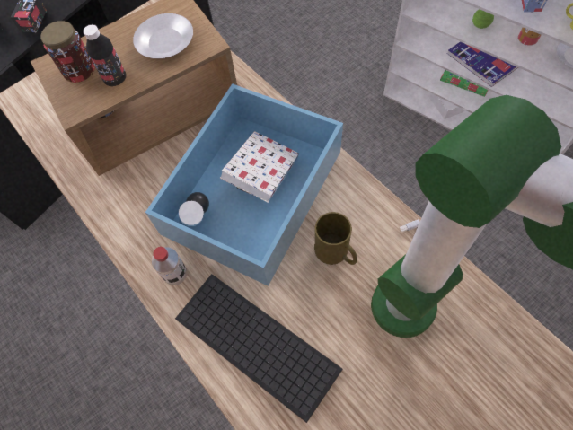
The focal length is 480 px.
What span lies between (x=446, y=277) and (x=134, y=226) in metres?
0.75

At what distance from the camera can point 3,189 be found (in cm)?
201.7

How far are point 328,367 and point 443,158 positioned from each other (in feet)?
2.02

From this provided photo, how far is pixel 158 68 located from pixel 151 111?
0.20 metres

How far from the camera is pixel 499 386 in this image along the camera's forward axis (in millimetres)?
988

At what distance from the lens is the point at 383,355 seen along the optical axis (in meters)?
1.02

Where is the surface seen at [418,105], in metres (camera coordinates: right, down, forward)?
(0.652, -0.541, 2.454)

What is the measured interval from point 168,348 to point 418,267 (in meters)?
1.46

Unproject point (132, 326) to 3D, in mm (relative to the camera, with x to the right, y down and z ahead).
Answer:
(-656, 474, 2020)

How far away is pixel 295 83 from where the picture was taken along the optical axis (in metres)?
2.57

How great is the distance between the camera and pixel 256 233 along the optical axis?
115.8 cm

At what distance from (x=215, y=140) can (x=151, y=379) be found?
115.6 centimetres

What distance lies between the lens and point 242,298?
1076mm

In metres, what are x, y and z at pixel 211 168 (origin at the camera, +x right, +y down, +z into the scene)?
(-0.194, -0.121, 1.248)

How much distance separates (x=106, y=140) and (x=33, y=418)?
1281mm

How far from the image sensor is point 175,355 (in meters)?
1.96

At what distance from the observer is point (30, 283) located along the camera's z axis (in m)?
2.13

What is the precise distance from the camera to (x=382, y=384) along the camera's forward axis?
1.00 metres

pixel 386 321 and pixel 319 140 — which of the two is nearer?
pixel 386 321
